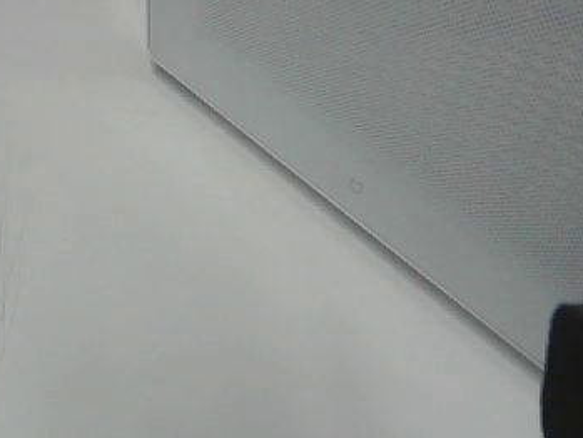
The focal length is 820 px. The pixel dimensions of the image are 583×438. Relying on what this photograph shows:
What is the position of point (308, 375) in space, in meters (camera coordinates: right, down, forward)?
(0.008, 0.077, 0.413)

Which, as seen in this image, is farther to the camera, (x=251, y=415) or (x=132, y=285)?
(x=132, y=285)

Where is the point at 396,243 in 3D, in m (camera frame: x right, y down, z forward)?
(0.056, 0.013, 0.451)

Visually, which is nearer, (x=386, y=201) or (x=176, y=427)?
(x=176, y=427)

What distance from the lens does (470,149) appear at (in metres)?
0.370

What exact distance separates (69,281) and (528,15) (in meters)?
0.260

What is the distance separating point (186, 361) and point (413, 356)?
0.114 metres

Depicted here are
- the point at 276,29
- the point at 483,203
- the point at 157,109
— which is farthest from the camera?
the point at 157,109

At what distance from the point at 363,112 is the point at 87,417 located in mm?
196

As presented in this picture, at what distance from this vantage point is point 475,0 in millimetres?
322

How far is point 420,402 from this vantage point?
1.354ft

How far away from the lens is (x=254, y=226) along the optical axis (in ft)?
1.536

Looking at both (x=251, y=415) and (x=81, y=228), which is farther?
(x=81, y=228)

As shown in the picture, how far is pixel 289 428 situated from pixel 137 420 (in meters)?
0.071

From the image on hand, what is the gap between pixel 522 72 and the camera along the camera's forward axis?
0.325 meters

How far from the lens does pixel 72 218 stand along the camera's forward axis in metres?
0.456

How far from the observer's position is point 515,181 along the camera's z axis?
14.19 inches

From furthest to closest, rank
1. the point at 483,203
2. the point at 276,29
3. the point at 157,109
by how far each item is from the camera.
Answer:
1. the point at 157,109
2. the point at 276,29
3. the point at 483,203

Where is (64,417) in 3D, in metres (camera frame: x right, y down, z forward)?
(-0.106, 0.092, 0.384)

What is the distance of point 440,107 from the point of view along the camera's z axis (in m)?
0.368

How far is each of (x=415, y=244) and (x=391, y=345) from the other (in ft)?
0.174

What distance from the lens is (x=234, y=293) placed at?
438mm

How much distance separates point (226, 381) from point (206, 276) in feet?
0.204
